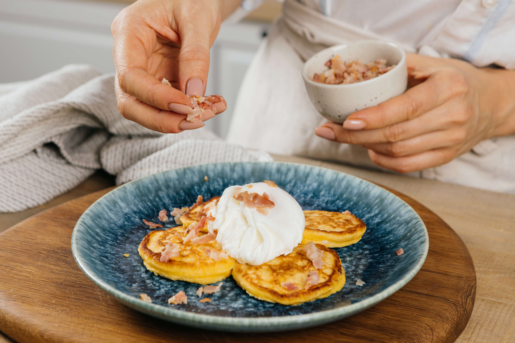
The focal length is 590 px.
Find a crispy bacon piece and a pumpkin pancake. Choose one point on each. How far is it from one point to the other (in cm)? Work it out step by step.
Crispy bacon piece: pixel (254, 200), depth ≈ 43.4 cm
Pumpkin pancake: pixel (291, 277), depth ≈ 39.7 cm
Offset across the image ≈ 5.6 cm
Depth offset = 43.4 − 39.7 = 3.7 cm
Distance = √(offset across the image² + depth offset²) = √(5.6² + 3.7²) = 6.7 cm
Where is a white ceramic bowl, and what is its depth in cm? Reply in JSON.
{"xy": [357, 91], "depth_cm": 50.2}
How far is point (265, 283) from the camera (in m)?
0.39
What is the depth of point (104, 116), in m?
0.62
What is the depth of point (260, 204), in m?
0.43
